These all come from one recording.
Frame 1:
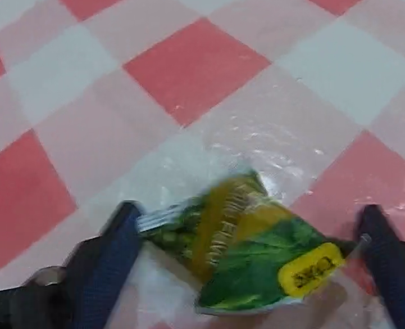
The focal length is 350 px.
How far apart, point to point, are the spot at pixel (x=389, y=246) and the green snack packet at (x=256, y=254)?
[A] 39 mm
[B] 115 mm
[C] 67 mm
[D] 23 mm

[A]

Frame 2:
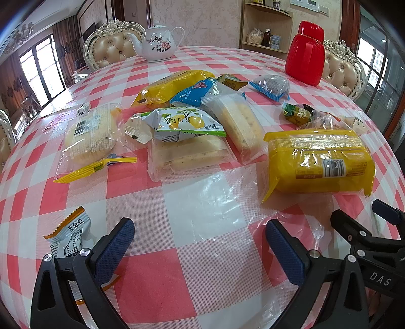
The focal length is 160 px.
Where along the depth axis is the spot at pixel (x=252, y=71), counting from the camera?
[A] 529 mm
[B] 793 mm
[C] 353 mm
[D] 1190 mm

[C]

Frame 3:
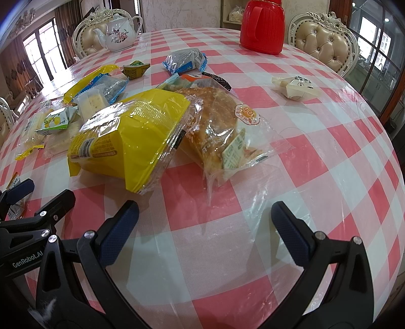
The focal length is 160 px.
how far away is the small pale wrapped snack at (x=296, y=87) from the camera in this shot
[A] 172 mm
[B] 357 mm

[A]

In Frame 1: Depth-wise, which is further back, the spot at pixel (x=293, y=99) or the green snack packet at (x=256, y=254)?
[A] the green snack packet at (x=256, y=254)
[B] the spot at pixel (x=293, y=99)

[B]

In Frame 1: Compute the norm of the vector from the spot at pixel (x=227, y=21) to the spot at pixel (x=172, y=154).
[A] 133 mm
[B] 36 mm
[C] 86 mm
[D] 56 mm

[C]

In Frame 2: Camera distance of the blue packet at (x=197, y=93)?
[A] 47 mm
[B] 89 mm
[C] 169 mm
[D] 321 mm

[C]

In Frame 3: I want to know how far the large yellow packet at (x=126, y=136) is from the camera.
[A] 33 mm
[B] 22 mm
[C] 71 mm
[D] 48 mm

[C]

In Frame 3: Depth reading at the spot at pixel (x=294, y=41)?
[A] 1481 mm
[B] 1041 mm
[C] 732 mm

[C]

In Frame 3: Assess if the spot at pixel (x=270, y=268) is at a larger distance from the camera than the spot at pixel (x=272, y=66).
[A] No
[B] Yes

[A]

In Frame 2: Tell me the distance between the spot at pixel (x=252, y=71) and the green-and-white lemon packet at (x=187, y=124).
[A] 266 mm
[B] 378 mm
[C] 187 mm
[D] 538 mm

[B]

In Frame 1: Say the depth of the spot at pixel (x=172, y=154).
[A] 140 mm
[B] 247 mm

[A]

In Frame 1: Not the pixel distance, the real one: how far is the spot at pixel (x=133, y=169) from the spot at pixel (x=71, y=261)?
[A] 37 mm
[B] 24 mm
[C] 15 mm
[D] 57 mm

[D]

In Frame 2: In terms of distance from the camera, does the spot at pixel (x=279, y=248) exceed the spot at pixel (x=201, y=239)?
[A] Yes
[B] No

[B]

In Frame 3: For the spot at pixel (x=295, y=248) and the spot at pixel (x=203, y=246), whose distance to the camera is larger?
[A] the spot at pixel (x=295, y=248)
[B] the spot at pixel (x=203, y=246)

[B]

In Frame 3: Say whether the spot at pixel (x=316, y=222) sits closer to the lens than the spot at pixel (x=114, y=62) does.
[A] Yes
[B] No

[A]

